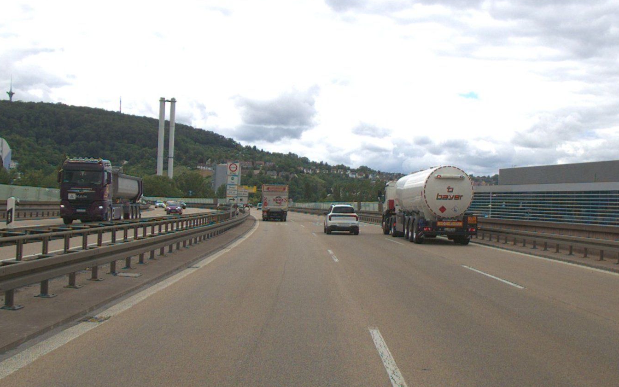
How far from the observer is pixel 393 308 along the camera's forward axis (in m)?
11.5

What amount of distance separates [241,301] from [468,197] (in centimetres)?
2142

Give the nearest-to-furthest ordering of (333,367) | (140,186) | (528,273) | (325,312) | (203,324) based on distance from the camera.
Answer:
(333,367) → (203,324) → (325,312) → (528,273) → (140,186)

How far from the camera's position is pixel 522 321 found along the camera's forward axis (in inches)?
410

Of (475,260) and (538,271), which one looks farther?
(475,260)

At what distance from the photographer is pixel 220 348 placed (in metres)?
8.14

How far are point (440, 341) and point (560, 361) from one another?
1502 millimetres

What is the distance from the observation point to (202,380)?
6.61 meters

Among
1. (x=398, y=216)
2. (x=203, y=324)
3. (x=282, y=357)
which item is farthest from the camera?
(x=398, y=216)

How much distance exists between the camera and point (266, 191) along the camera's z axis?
73.5m

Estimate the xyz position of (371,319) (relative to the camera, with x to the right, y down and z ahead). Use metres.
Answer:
(0.87, 1.67, 10.33)

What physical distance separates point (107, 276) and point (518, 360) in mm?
9422

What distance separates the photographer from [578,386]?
659cm

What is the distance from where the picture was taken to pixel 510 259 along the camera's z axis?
2383 centimetres

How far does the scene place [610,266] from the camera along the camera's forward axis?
2060 centimetres

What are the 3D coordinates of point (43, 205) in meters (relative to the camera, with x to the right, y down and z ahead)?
(-20.61, 0.87, 57.92)

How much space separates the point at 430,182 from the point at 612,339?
2551 cm

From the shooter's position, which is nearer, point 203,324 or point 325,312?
point 203,324

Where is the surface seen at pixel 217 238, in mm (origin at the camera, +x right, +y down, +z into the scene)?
(-4035, 1877, 32681)

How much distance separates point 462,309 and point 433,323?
5.25 ft

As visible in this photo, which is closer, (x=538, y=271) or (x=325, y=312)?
(x=325, y=312)

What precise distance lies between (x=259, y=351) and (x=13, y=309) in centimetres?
398

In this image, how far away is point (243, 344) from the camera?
8409mm
